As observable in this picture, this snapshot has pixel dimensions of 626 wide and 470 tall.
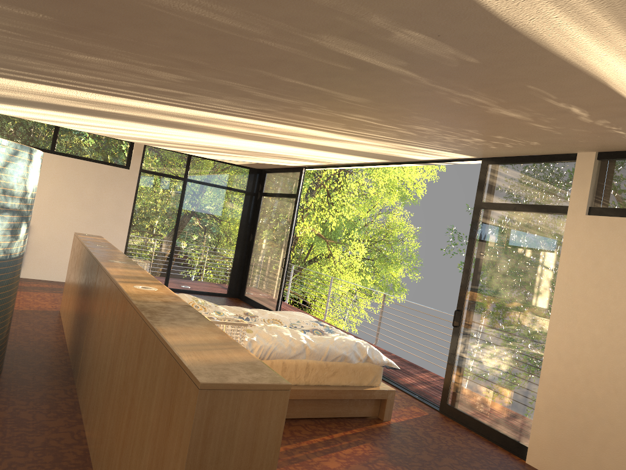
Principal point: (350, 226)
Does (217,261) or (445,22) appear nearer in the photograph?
(445,22)

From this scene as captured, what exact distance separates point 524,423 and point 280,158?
4052mm

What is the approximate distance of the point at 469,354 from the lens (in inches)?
196

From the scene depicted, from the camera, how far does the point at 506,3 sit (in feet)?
3.66

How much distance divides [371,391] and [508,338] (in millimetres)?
1254

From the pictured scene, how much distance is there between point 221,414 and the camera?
1.68 meters

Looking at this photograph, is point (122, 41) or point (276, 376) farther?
point (276, 376)

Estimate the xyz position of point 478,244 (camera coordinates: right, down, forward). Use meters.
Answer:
(1.20, 0.17, 5.10)

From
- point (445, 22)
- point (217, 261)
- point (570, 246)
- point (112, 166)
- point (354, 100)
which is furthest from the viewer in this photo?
point (217, 261)

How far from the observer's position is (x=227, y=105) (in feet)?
8.65

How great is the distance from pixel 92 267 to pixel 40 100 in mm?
2044

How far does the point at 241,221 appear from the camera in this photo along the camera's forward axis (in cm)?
1021

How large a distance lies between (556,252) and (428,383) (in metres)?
2.56

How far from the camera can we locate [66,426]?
135 inches

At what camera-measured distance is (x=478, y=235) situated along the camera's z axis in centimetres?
512

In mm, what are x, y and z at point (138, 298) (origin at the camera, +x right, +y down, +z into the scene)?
(-1135, 381, 2887)

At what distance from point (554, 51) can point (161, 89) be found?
1.59 m

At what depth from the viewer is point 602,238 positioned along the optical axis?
3983 mm

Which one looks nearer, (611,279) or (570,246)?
(611,279)

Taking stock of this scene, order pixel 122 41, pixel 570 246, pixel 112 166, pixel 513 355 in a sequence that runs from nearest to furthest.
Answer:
pixel 122 41, pixel 570 246, pixel 513 355, pixel 112 166

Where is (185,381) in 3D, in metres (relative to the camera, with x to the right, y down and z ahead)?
(-0.54, 0.51, 1.77)

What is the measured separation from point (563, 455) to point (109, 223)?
25.1 ft

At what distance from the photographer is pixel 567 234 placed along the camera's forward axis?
425 cm
